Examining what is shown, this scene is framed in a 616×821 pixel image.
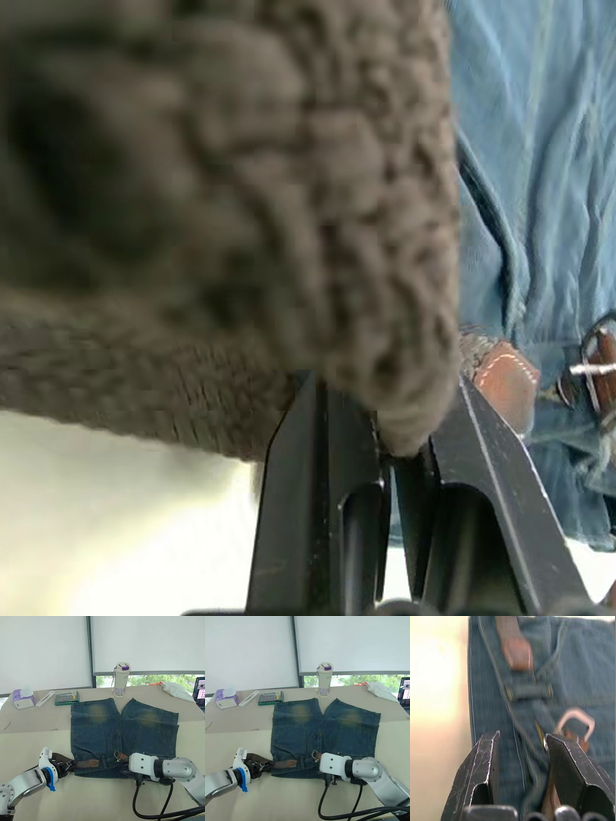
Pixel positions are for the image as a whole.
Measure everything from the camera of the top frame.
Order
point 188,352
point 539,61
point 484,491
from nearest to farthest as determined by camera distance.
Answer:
point 484,491 → point 188,352 → point 539,61

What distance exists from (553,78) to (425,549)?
224 mm

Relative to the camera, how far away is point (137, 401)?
8.7cm

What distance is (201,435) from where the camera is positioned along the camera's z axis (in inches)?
3.78

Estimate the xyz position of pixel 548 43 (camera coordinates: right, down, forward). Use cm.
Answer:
(10.4, -11.5, 21.4)

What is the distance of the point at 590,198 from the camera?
269 millimetres

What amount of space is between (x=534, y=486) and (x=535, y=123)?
0.192 meters

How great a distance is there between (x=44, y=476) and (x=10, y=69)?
0.066 m

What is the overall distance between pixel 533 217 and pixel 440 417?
6.72 inches

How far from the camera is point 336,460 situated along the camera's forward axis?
6.6cm

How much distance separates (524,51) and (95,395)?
0.201 meters

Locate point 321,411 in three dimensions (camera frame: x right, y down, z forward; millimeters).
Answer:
(2, 15, 73)

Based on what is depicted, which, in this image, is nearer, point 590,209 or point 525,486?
point 525,486

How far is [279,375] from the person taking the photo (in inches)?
3.74

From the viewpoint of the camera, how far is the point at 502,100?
7.21 inches

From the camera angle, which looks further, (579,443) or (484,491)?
(579,443)

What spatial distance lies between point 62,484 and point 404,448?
63 millimetres

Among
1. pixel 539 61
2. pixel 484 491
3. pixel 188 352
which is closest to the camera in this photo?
pixel 484 491

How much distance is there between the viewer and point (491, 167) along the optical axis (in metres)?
0.182

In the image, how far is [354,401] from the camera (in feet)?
0.242

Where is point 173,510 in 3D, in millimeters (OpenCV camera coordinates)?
(-29, 44, 113)

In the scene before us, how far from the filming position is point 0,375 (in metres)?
0.077

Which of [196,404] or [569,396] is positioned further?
[569,396]
